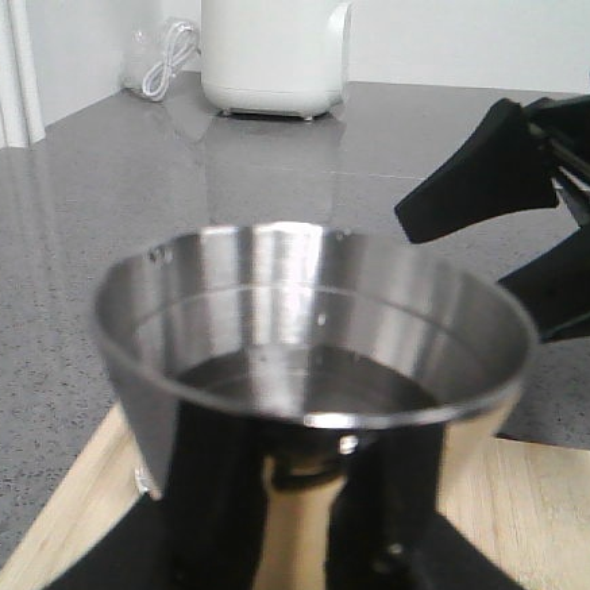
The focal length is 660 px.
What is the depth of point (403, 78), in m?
1.23
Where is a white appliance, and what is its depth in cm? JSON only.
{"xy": [274, 54], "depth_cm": 89.7}
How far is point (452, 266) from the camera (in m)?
0.09
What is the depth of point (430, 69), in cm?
121.8
